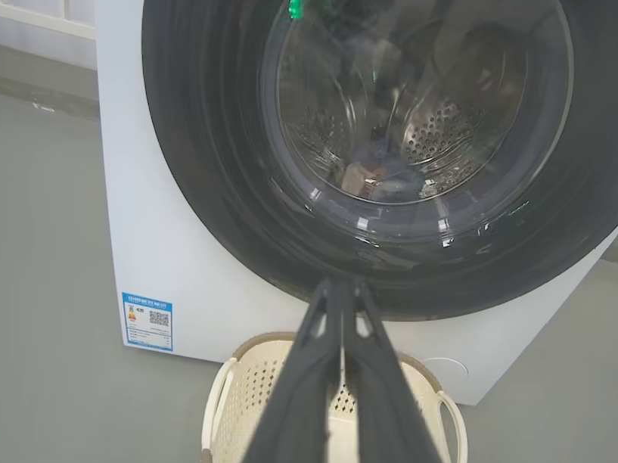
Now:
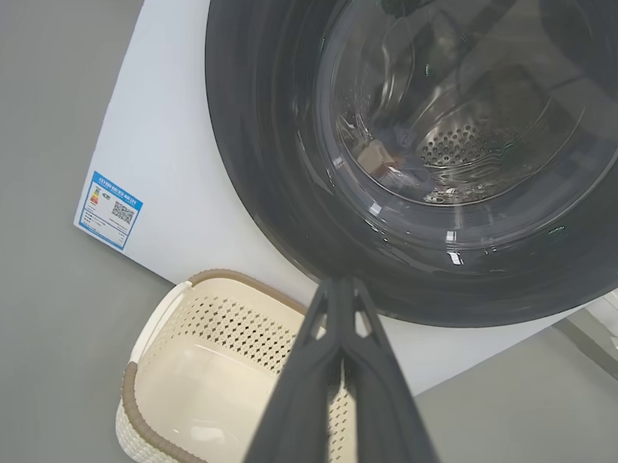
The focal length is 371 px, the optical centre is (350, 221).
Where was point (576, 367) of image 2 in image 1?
out of view
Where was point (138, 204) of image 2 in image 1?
[168, 306]
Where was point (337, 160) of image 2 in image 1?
[313, 193]
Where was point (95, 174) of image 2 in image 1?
[124, 295]
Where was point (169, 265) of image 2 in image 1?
[218, 349]
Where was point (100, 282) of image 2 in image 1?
[161, 386]
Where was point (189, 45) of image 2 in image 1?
[148, 151]
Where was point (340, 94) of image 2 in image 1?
[294, 136]
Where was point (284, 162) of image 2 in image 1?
[269, 216]
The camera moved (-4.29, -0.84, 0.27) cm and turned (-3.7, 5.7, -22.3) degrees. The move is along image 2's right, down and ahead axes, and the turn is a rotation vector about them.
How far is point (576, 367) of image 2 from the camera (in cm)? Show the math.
Same point in image 1: out of view, so can't triangulate
Depth by eye ~ 127.0 cm
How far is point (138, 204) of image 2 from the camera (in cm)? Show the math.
Same point in image 1: (168, 306)
Lens distortion: small
With the camera's turn undone = (168, 306) rotated by (3.7, -5.7, 22.3) degrees = (106, 200)
Parallax in x = 106 - 138 = -32 px
Pixels from centre = 106 - 350 = -244 px
Depth = (focal length * move right - pixels from centre * move ahead) / parallax = (371 * (-4.29) - (-244) * 0.27) / (-32) = (-1591.59 - (-65.88)) / (-32) = -1525.71 / (-32) = 47.7 cm
